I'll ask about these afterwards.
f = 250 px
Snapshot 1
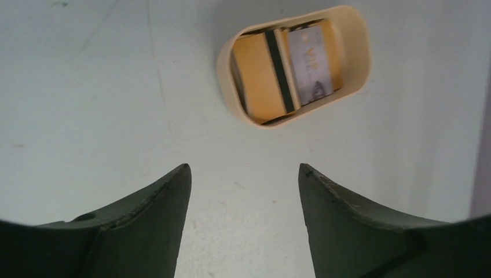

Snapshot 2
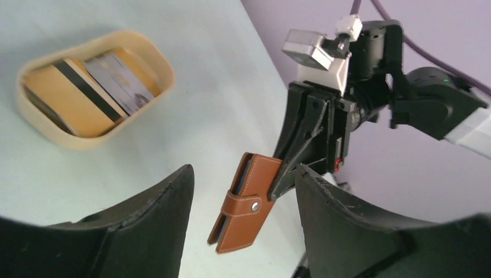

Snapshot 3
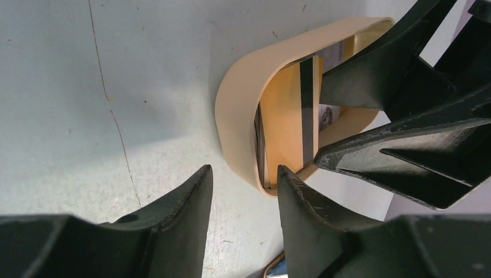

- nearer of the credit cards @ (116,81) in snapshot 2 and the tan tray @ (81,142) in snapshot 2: The tan tray
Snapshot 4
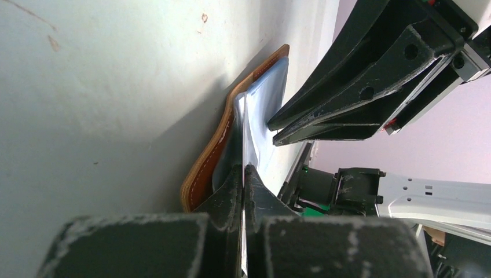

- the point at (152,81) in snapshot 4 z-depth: 90 mm
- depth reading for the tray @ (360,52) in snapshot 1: 310 mm
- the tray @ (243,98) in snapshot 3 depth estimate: 140 mm
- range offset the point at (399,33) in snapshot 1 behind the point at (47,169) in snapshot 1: 170 mm
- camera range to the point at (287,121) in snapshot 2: 282 mm
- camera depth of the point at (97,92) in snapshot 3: 119 mm
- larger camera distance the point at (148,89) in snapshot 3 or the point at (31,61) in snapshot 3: The point at (148,89) in snapshot 3
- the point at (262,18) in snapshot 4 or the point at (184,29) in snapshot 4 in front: The point at (184,29) in snapshot 4
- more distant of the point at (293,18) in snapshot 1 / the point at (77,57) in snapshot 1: The point at (293,18) in snapshot 1
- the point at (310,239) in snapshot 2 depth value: 114 mm
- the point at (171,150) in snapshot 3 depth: 157 mm
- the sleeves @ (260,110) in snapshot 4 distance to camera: 181 mm
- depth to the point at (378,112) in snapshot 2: 316 mm
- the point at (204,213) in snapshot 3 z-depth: 108 mm
